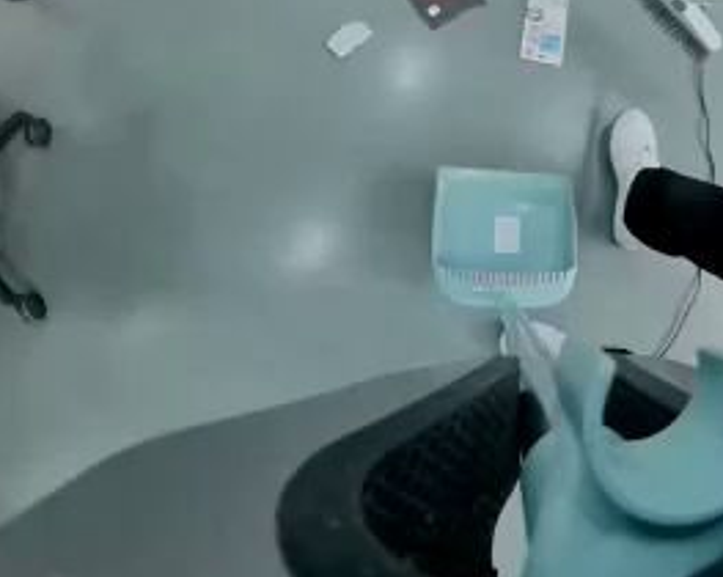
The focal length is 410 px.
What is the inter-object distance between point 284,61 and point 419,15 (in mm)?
323

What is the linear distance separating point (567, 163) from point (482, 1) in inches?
17.21

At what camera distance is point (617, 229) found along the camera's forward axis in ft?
2.361

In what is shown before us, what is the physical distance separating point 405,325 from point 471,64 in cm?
56.5

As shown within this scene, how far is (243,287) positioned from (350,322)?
0.239 m

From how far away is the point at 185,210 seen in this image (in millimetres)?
980

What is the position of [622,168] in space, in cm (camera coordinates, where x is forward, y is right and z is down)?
(67.7, 49.5, -21.8)

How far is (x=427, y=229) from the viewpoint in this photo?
2.743 ft

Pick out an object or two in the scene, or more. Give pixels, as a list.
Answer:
- pan (504, 234)

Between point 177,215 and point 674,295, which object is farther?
point 177,215

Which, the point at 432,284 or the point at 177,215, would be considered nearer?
the point at 432,284

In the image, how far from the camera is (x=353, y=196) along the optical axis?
872mm

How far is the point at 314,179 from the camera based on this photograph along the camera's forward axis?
0.893m

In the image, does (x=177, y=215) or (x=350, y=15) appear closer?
(x=350, y=15)

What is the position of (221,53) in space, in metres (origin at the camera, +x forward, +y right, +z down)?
(0.948, -0.369, -0.515)

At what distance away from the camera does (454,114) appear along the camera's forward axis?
0.806m

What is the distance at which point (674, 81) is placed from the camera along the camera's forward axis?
25.97 inches

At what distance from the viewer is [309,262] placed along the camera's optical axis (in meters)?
0.906
